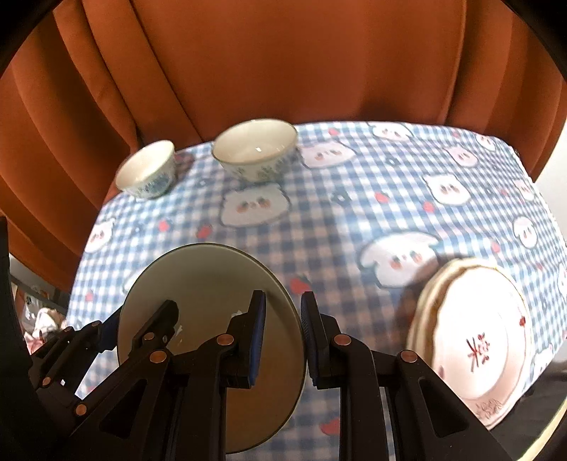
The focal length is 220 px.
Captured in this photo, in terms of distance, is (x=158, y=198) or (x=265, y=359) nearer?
(x=265, y=359)

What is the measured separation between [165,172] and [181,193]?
52 mm

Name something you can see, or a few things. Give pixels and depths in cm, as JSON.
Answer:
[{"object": "small bowl", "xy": [147, 168], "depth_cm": 34.9}, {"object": "larger bowl", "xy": [255, 149], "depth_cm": 33.0}]

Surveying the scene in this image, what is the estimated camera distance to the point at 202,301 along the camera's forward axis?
0.419 feet

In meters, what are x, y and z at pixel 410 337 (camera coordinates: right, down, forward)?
(0.117, 0.086, 0.160)

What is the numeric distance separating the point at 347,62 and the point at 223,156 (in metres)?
0.297

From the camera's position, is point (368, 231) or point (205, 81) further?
point (205, 81)

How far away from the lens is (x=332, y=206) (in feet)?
0.949

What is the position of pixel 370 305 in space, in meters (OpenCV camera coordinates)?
(0.097, 0.068, 0.217)

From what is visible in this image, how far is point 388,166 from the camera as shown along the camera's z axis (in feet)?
1.083

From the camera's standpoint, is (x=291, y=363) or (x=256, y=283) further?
(x=256, y=283)

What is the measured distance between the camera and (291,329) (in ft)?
0.312

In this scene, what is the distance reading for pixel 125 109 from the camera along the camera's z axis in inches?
10.89

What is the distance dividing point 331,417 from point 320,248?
0.194m

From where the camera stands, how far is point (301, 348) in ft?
0.289

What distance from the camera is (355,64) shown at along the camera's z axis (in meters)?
0.293

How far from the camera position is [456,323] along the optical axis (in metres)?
0.157

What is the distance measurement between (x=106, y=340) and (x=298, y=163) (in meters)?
0.352
